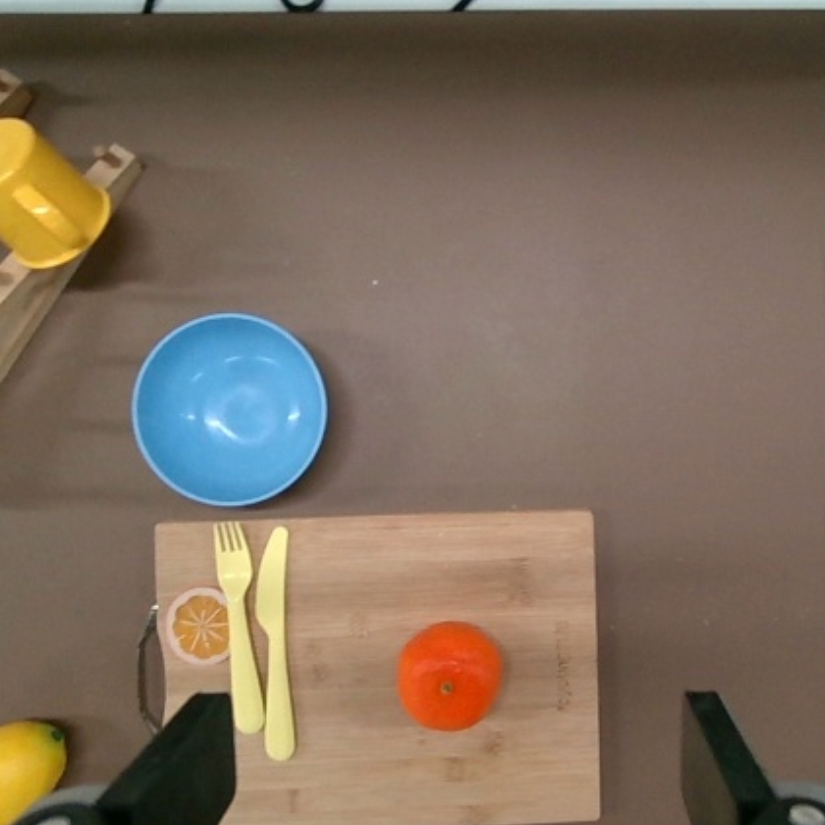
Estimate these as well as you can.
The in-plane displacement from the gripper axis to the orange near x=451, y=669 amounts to 1.1 in left and 5.4 in down.
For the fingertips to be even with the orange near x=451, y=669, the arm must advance 13.5 in.
